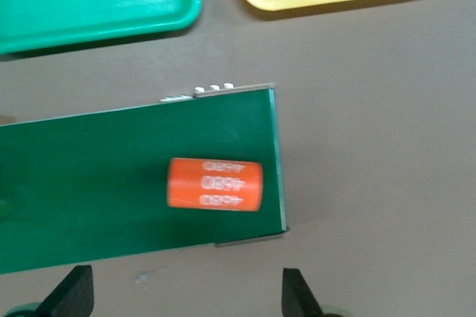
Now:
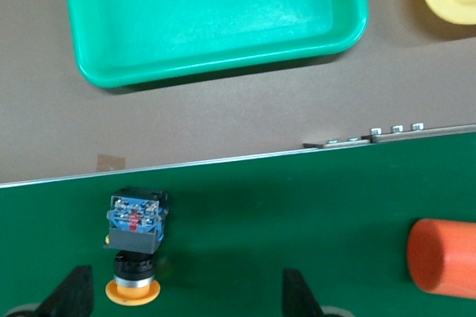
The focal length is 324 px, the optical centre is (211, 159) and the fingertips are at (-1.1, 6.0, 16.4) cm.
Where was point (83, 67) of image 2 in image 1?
out of view
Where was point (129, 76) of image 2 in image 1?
[10, 45]
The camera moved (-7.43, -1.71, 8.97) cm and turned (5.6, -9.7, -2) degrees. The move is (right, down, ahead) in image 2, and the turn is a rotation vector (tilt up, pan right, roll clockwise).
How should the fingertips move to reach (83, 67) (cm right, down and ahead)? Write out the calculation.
Same point in image 1: out of view, so can't triangulate
Estimated depth: about 28.9 cm
Right of the camera = (x - centre x) * depth / focal length = (83 - 211) * 28.9 / 324 = -11.4 cm
Down from the camera = (y - centre y) * depth / focal length = (67 - 159) * 28.9 / 324 = -8.2 cm
Offset = (right, down, depth) - fingertips = (-11.4, -8.2, 28.9) - (-1.1, 6.0, 16.4) = (-10.3, -14.2, 12.5) cm
Would closing now pinch that exact spot? no
